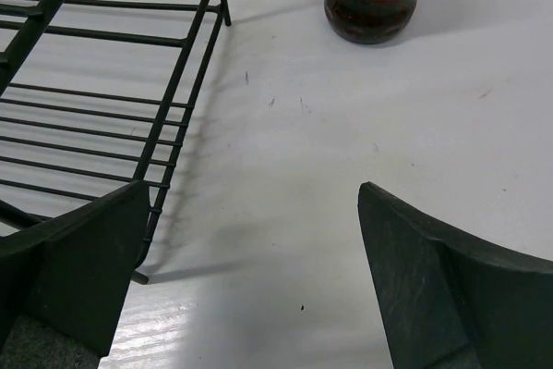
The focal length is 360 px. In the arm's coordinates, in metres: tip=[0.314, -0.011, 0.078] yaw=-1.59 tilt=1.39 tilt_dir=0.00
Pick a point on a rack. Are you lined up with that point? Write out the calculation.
Rack: at (37, 10)
Going straight down, the gripper lands at: (264, 236)
Offset right in the image: about -0.055 m
Offset up in the image: about 0.027 m
Image right, in the arm's axes = (cos(yaw), sin(yaw)) = (cos(-1.59), sin(-1.59)) = (-0.019, -1.000)
Image up, in the arm's axes = (-sin(yaw), cos(yaw)) = (1.000, -0.019)
Move = offset right * image right + offset up * image up = -0.055 * (-0.019, -1.000) + 0.027 * (1.000, -0.019) = (0.028, 0.054) m
New position = tip + move = (0.314, -0.011) + (0.028, 0.054) = (0.342, 0.043) m
Length of the move = sqrt(0.028^2 + 0.054^2) = 0.061 m
Lined up (within 0.02 m)? 0.061 >= 0.02, so no
